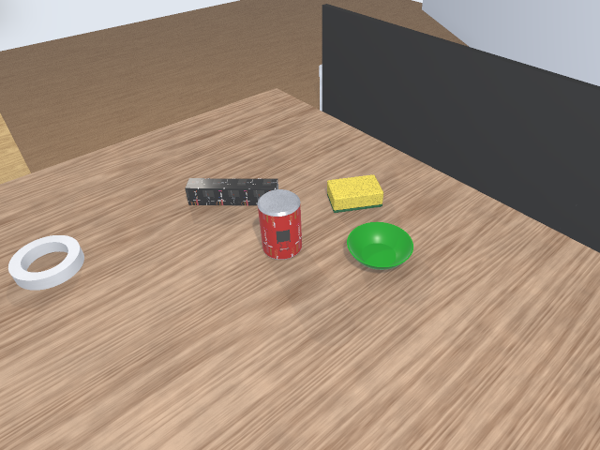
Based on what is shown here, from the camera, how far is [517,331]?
67.8cm

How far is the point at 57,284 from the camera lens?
2.591 feet

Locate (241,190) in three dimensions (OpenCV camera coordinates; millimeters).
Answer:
(-118, -70, 917)

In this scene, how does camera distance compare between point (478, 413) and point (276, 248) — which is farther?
point (276, 248)

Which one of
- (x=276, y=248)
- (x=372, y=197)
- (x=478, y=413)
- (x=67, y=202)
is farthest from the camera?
(x=67, y=202)

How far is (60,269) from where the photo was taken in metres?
0.785

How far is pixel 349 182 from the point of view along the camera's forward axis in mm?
931

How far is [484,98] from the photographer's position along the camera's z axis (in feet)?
3.509

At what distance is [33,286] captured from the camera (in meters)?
0.777

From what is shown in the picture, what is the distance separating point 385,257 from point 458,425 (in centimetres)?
31.3

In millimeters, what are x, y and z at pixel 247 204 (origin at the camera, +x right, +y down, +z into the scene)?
(-110, -42, 940)

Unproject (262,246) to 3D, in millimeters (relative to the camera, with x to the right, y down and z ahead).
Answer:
(-71, 40, 847)

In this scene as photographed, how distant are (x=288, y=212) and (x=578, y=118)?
0.665 metres

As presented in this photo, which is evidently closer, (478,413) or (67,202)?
(478,413)

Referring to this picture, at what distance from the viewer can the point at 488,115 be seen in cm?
107.9

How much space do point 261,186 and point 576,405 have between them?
0.649 meters

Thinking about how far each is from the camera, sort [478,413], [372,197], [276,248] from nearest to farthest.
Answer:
[478,413]
[276,248]
[372,197]

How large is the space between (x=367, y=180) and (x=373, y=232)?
0.470 feet

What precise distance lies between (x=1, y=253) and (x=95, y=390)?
1.279ft

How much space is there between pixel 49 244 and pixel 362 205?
595mm

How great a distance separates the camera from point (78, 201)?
3.195 feet

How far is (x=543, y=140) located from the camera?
0.997m

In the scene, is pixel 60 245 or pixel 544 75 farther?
pixel 544 75
